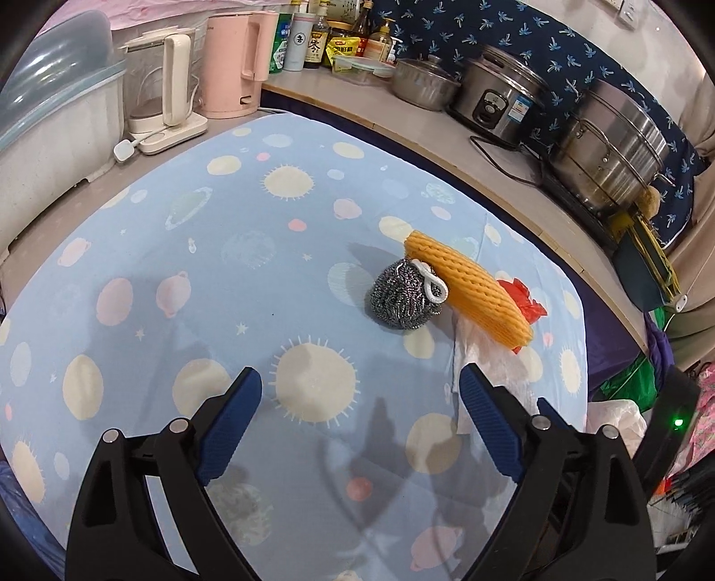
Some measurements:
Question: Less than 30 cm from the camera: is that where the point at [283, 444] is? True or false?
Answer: True

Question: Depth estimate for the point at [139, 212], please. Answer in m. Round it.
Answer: About 0.23 m

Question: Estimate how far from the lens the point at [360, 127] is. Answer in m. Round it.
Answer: About 0.46 m

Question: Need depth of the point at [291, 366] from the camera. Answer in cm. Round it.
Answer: About 20 cm

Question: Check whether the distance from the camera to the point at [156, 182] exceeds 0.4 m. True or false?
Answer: False

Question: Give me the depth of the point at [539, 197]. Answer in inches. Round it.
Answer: About 20 in

